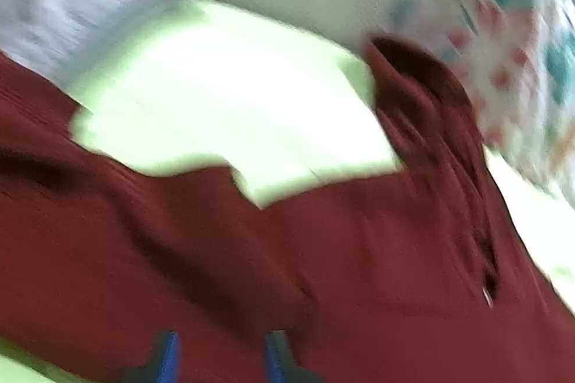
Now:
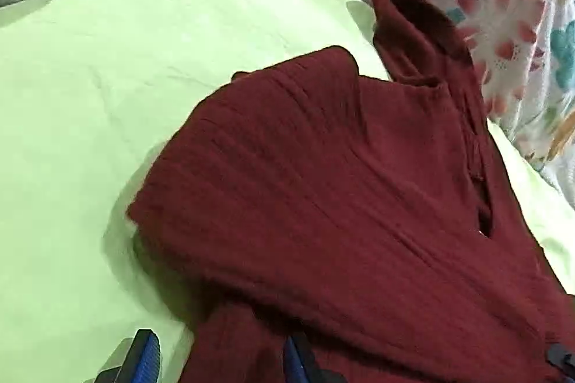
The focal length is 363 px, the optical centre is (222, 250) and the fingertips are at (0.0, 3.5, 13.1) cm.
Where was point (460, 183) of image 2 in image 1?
[465, 253]
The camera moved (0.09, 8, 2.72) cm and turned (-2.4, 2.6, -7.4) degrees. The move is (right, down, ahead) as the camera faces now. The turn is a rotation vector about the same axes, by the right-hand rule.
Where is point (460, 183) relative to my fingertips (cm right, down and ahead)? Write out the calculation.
Match in image 1: (465, 253)
Lens distortion: too large to triangulate
Estimated depth ≈ 25.6 cm
Right of the camera ≈ 20.3 cm
Down from the camera ≈ -5.7 cm
From the fingertips = (right, down, depth) - fingertips = (20.3, -5.7, 25.6) - (0.0, 3.5, 13.1) = (20.3, -9.2, 12.5) cm
Between the fingers? no
